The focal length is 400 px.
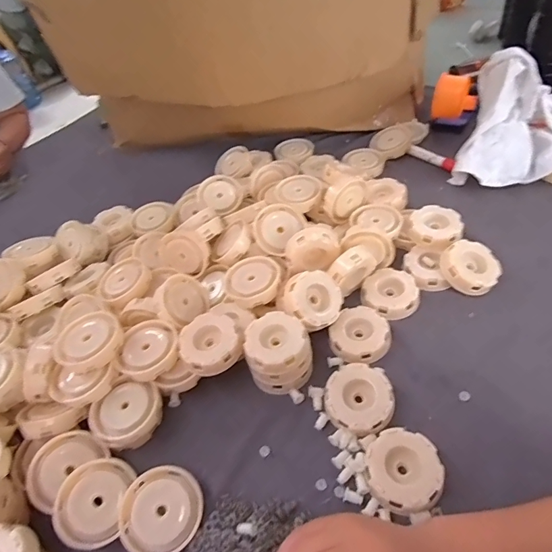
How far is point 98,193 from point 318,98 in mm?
615

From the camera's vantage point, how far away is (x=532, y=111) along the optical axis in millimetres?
559

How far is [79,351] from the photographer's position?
41.8 cm

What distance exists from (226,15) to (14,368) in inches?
21.13

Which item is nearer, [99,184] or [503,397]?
[503,397]

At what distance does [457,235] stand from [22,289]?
1.864 ft

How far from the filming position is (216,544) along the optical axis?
34.6 cm

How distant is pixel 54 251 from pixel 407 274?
0.484 m

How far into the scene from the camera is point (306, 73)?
65.2 cm

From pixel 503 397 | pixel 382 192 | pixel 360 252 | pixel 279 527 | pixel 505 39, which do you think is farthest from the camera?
pixel 505 39

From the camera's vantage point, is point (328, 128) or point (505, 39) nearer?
point (328, 128)

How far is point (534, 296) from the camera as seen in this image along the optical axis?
1.544 feet

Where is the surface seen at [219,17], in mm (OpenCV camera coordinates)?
(-82, -376, 580)

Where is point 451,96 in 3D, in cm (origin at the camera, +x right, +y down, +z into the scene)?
(29.9, -30.6, 67.6)

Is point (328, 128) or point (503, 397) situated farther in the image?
point (328, 128)

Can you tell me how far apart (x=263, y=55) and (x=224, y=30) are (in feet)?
0.219

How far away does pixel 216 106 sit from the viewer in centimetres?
67.7

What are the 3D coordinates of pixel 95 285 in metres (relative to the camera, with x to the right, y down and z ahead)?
(-0.231, 0.011, 0.521)

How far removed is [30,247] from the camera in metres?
0.568

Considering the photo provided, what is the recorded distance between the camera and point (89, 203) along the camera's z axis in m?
0.998

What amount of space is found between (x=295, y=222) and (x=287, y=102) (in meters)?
0.275

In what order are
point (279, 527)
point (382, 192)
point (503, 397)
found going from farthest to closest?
point (382, 192), point (503, 397), point (279, 527)

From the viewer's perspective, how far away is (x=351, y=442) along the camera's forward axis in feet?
1.269
